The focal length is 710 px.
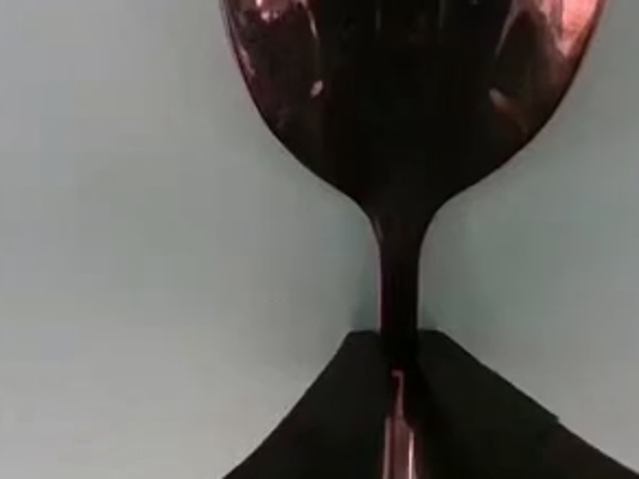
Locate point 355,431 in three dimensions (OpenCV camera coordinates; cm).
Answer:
(0.4, 1.9, 7.2)

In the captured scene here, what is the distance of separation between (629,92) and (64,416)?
0.100 m

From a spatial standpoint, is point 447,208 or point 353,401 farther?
point 447,208

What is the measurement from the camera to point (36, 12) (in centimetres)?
9.6

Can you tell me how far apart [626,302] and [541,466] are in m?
0.046

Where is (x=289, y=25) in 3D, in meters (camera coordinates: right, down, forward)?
(-0.004, -0.027, 0.088)

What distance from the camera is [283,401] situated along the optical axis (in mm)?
113

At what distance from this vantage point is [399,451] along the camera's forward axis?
10.3 cm

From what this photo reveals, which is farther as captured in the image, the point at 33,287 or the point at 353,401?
the point at 33,287

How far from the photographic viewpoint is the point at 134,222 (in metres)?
0.105

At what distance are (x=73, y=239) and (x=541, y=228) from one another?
69 millimetres

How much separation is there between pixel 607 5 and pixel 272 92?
4.4 cm

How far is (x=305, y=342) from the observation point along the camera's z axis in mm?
109

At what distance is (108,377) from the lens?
115mm

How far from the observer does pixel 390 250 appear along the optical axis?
0.099 metres

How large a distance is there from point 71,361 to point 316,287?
0.140ft

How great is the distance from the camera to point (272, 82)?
0.299 ft

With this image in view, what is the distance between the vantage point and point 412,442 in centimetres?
9.9

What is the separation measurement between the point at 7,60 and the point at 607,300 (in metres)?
0.091

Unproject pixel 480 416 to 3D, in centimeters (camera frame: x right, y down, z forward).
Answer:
(1.7, 1.9, 7.6)
